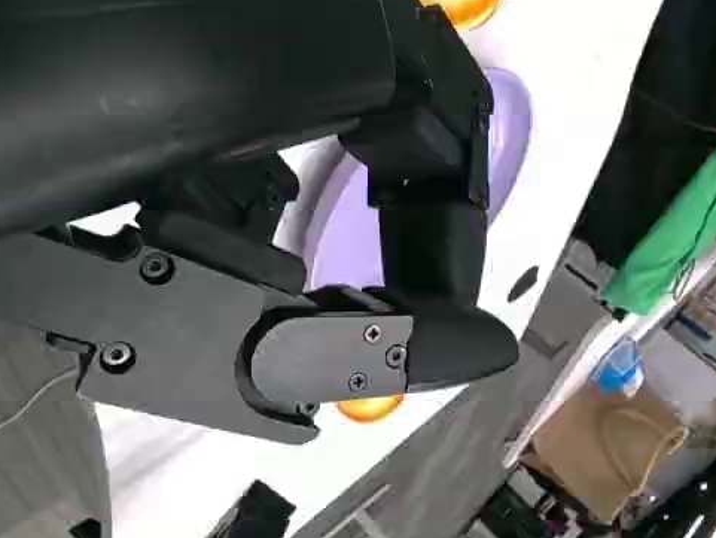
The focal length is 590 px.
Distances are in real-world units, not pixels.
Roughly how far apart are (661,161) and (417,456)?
2.970m

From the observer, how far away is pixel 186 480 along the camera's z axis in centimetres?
41.6

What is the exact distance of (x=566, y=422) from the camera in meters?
1.305

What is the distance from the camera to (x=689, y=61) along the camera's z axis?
0.673 m

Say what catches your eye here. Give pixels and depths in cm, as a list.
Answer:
- plate [508,124]: 39.0 cm

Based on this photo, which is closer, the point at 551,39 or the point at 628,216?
the point at 551,39

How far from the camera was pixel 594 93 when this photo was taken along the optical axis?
1.644 feet

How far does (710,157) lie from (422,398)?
47.9cm

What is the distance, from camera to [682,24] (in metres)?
0.657

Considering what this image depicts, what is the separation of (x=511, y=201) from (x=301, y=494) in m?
0.367

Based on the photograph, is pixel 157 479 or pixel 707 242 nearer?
pixel 157 479

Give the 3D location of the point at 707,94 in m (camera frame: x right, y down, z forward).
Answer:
(0.428, -0.215, 0.679)

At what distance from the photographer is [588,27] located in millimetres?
420

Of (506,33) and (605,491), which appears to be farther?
(605,491)

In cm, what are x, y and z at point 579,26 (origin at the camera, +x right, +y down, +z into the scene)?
(16.1, -17.7, 41.1)

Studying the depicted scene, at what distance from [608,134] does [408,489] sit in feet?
11.763

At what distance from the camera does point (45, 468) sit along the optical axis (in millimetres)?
1414

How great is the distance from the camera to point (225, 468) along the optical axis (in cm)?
45.2
